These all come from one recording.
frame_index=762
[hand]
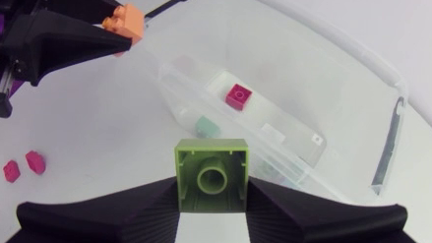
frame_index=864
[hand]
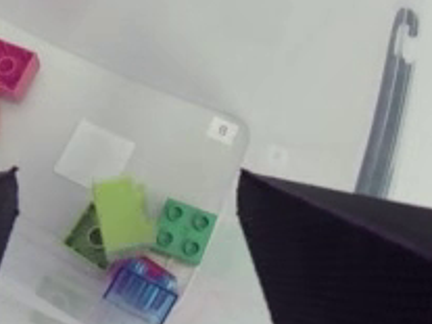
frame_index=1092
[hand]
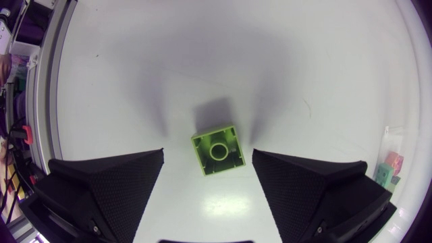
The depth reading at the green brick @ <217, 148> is 0.112 meters.
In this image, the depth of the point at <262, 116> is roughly 0.124 meters.
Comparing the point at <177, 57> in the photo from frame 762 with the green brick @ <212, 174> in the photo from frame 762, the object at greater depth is the point at <177, 57> in the photo from frame 762.
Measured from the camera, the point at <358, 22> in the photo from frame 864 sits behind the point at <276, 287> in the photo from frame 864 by 0.088 meters.
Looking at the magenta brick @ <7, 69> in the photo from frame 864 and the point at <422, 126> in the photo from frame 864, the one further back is the point at <422, 126> in the photo from frame 864.
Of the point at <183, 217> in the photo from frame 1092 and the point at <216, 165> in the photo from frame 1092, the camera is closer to the point at <216, 165> in the photo from frame 1092.
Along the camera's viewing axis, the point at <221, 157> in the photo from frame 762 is 0.098 meters out.
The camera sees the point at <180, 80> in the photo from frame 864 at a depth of 0.299 meters.
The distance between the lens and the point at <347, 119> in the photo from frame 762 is 0.293 meters.
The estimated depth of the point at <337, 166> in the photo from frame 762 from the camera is 0.329 meters.
